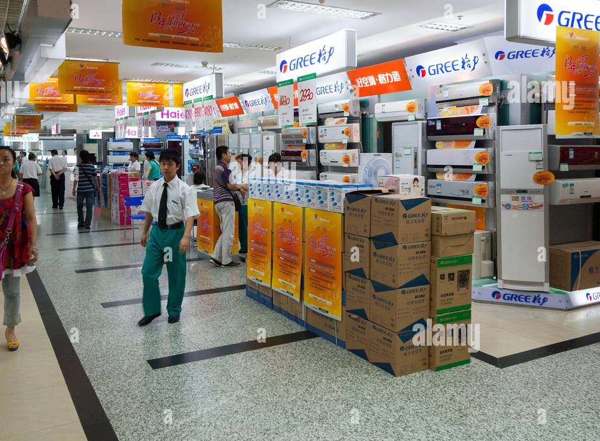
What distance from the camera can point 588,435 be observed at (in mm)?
3220

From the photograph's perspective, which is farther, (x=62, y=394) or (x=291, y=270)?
(x=291, y=270)

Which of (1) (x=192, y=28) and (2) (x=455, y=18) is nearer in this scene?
(1) (x=192, y=28)

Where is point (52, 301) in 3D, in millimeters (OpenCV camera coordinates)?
(-2765, 910, 5711)

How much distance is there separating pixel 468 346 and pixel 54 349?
340 centimetres

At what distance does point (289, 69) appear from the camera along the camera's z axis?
815 cm

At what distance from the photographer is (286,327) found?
4.98 metres

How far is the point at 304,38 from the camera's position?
9.68m

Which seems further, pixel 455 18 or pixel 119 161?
pixel 119 161

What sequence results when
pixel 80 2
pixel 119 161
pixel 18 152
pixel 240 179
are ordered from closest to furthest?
pixel 80 2 < pixel 240 179 < pixel 119 161 < pixel 18 152

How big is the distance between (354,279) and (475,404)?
1251mm

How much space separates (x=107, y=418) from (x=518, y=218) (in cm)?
493

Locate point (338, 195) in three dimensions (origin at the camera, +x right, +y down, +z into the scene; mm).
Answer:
(318, -213, 4413)

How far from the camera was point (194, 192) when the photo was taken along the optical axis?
16.0 ft

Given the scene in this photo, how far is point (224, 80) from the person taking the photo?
1544cm

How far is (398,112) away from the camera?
25.4ft

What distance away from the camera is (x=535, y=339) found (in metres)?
4.94

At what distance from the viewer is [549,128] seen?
6038 millimetres

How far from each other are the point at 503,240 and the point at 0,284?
21.1ft

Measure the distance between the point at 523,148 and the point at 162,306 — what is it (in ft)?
14.4

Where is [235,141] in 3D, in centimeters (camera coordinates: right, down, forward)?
(-153, -189, 1233)

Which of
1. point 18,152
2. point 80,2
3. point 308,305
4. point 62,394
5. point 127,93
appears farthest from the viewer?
point 18,152

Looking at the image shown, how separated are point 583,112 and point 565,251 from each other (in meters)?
1.53
